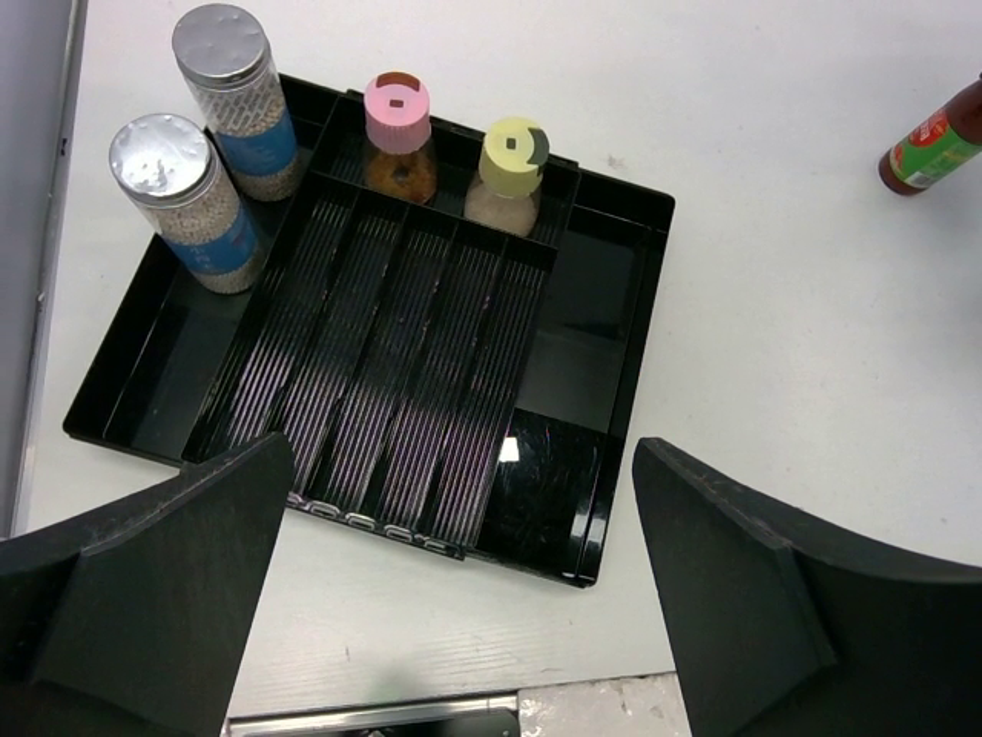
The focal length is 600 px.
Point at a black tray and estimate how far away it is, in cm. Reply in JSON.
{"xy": [445, 364], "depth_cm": 47.6}
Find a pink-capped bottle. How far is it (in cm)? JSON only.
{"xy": [401, 160], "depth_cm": 45.5}
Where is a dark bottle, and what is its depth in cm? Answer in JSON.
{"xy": [945, 138], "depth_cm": 51.9}
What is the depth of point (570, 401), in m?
0.491
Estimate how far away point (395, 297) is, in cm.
48.8
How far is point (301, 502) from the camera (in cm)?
40.6
